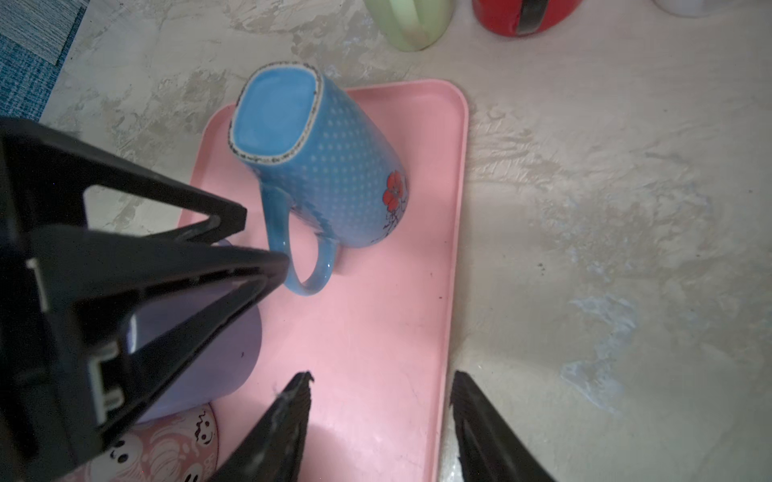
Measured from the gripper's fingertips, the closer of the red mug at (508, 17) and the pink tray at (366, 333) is the pink tray.
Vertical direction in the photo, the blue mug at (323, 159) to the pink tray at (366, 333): down.
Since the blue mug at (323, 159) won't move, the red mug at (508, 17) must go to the left in the image to meet it.
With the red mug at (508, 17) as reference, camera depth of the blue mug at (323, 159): closer.
